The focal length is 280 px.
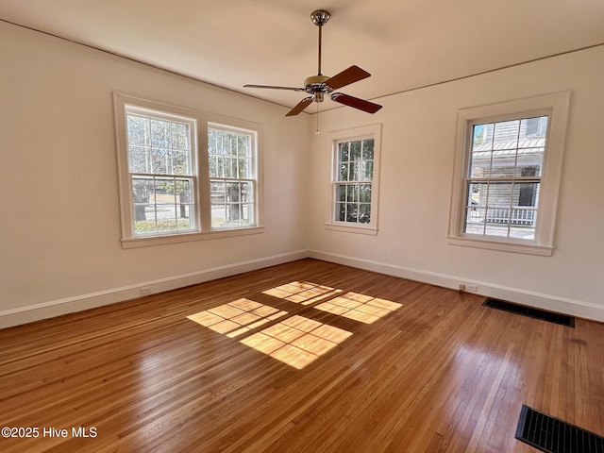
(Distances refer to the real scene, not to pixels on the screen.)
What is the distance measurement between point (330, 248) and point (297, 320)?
2682 mm

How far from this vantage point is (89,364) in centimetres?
227

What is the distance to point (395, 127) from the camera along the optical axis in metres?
4.52

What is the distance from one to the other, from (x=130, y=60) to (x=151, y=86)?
12.7 inches

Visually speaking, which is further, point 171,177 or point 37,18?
point 171,177

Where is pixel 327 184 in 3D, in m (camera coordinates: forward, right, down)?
(5.55, 0.51, -0.82)

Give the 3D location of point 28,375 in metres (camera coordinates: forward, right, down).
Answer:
(2.14, -2.06, 1.12)

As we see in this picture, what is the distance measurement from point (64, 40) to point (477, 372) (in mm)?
5010

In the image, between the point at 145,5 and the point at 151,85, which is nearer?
the point at 145,5

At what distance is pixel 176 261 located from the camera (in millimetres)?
4020

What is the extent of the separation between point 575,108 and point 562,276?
1.91 metres

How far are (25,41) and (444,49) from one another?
427 centimetres

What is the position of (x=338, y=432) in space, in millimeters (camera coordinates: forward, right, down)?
(1648, 211, 1198)

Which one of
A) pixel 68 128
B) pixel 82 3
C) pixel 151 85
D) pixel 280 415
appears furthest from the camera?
pixel 151 85

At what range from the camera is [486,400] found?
1.93 m

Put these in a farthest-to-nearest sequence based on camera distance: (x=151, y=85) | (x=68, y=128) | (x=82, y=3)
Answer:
(x=151, y=85), (x=68, y=128), (x=82, y=3)

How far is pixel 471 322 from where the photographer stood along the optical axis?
3098 mm

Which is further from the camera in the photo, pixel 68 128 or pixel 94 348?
pixel 68 128

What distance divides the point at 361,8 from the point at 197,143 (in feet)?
8.91

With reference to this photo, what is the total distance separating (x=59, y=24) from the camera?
270cm

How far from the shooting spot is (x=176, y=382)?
6.73 ft

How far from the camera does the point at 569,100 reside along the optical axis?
10.3 ft

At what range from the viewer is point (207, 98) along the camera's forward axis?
13.6ft
